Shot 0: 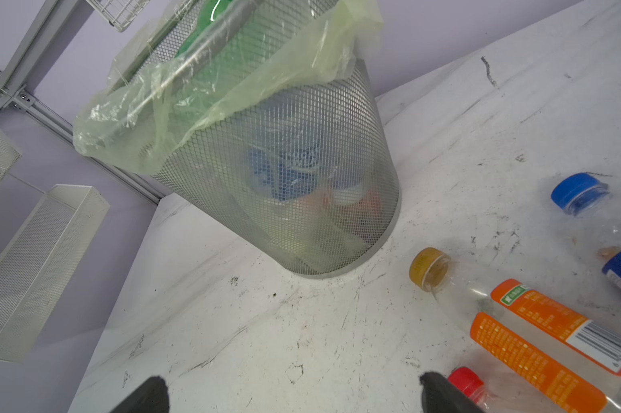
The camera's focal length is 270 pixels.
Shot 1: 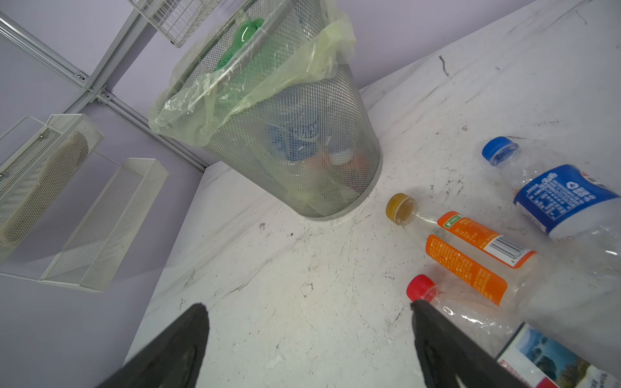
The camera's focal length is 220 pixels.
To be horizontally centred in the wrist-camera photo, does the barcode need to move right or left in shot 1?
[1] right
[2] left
[2]
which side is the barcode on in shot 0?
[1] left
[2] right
[2]
